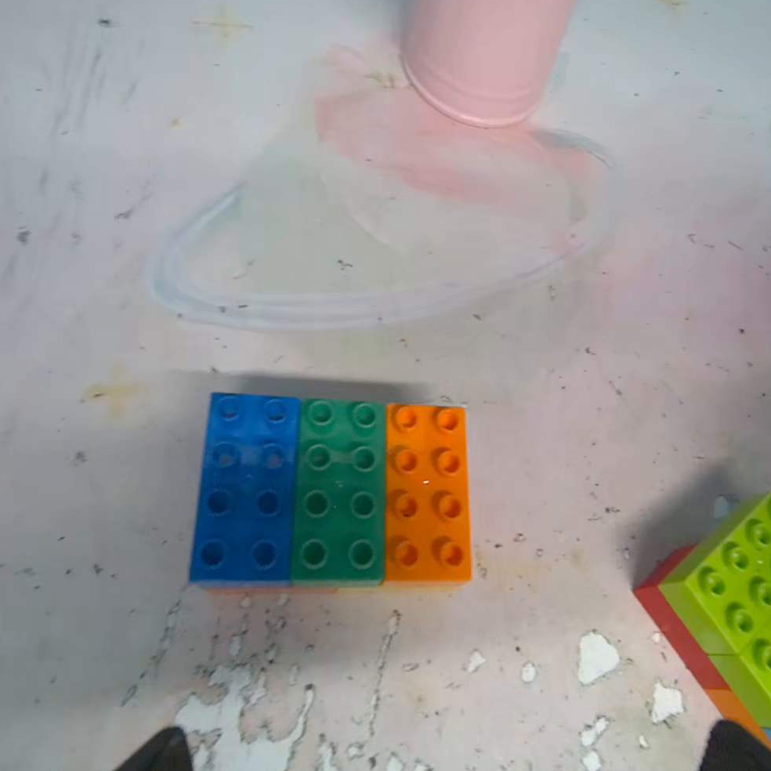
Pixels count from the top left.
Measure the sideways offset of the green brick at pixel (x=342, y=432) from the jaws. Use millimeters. left by 40
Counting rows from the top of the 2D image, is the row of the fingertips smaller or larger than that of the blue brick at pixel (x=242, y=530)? Larger.
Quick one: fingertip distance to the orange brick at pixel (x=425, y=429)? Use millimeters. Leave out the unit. 122
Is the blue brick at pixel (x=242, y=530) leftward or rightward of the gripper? left
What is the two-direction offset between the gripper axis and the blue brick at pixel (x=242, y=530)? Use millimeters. left by 70 and down by 22
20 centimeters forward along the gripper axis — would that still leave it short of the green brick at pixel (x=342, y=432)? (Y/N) N.
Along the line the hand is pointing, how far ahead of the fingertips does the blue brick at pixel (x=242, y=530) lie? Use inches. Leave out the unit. 3.3
